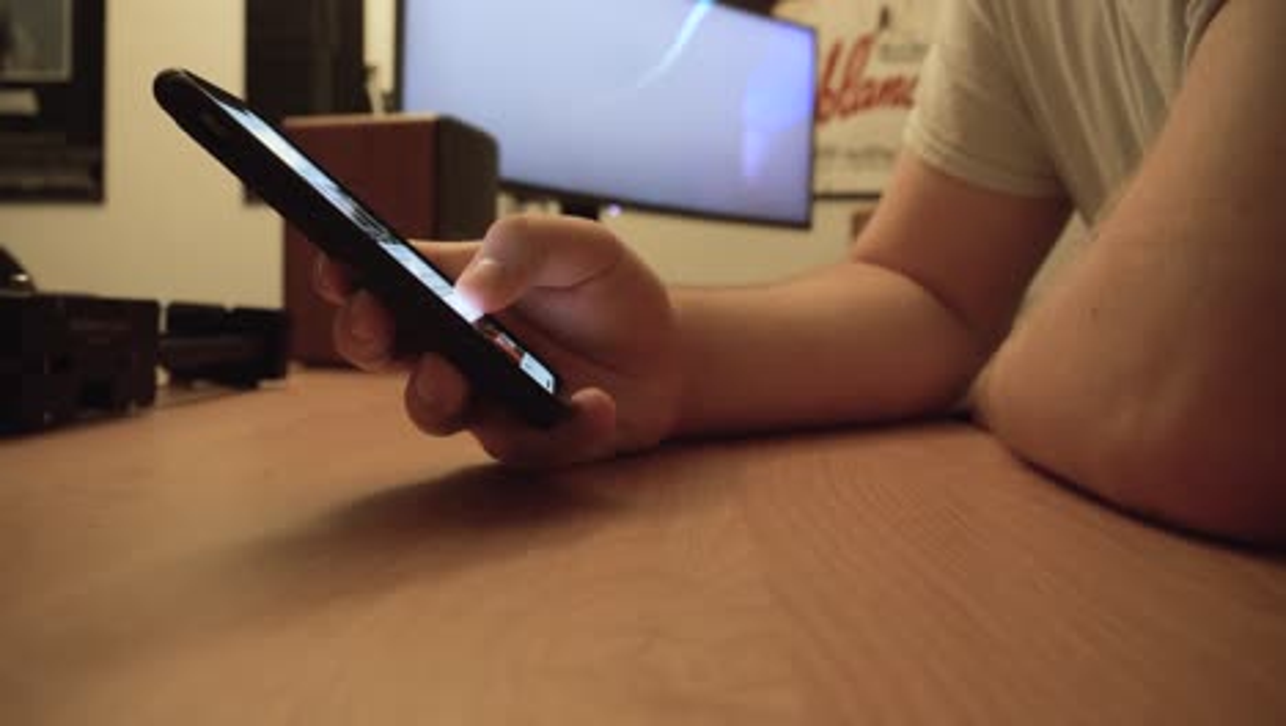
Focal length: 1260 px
**Distance of point (427, 191) relative to the desk speaker @ (397, 188)?
Options: 2.2 cm | 3.2 cm**
2.2 cm

**For the smartphone screen @ (391, 243) and the desk speaker @ (397, 188), whose distance to the camera is larger?
Options: the desk speaker | the smartphone screen**
the desk speaker

**So how much further back is point (427, 191) than point (1232, 163), then?
Options: 43.3 cm | 64.1 cm**
43.3 cm

**Estimate the distance between the camera and point (682, 127).
Options: 192.9 cm | 46.3 cm | 94.6 cm**
94.6 cm

